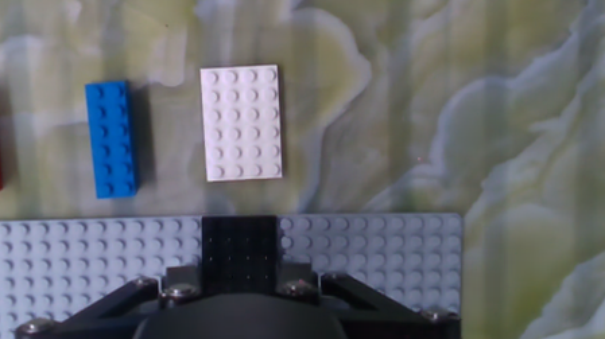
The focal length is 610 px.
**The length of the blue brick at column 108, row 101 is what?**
Best guess, 47 millimetres.

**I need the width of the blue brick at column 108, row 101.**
Around 17 millimetres, I'd say.

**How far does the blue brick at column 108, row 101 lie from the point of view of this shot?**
The camera is 246 millimetres from the blue brick at column 108, row 101.

